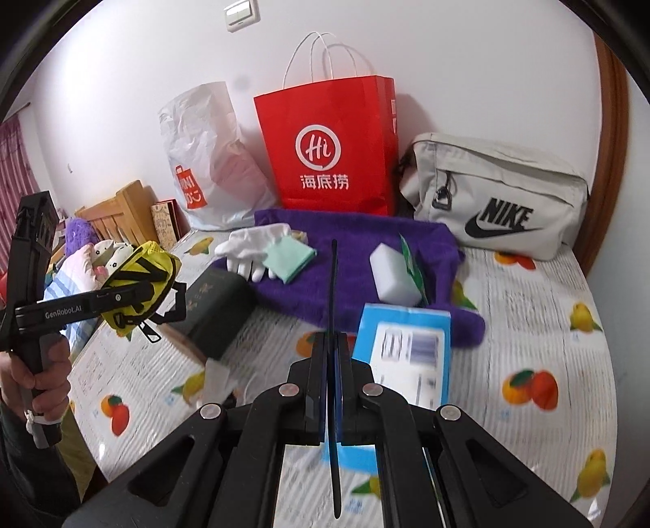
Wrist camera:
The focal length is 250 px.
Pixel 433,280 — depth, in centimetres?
31.3 centimetres

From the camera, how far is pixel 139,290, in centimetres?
17.4 centimetres

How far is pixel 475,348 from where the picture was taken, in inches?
9.9 inches

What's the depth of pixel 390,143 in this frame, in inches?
14.8 inches

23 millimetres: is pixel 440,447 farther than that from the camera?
Yes

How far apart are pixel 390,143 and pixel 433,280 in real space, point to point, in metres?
0.245 metres

